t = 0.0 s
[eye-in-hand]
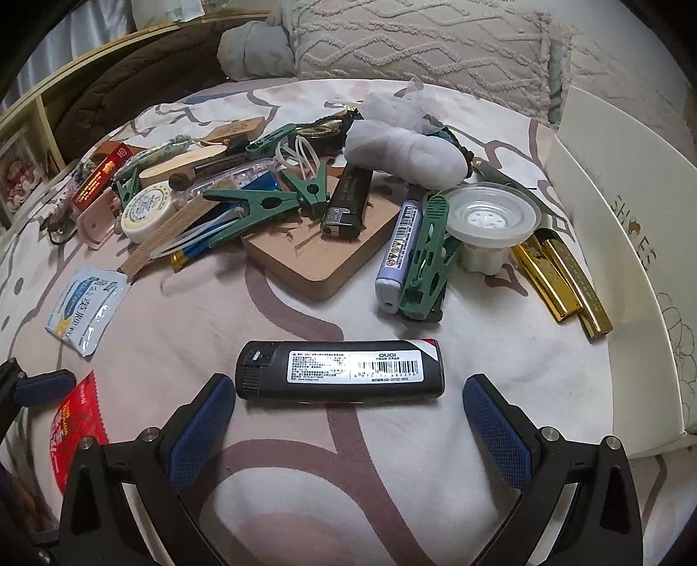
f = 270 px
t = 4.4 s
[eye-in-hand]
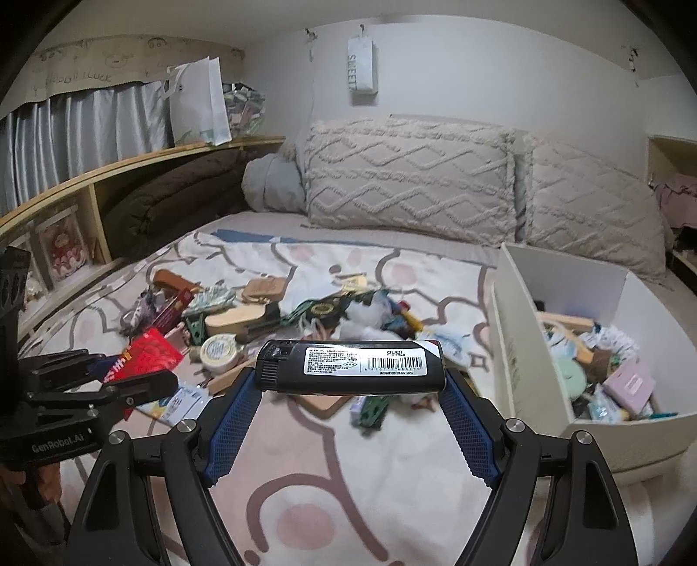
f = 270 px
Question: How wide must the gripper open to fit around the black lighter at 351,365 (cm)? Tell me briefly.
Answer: That'd be about 2.3 cm.

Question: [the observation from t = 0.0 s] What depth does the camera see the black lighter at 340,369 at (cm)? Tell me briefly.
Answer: 9.3 cm from the camera.

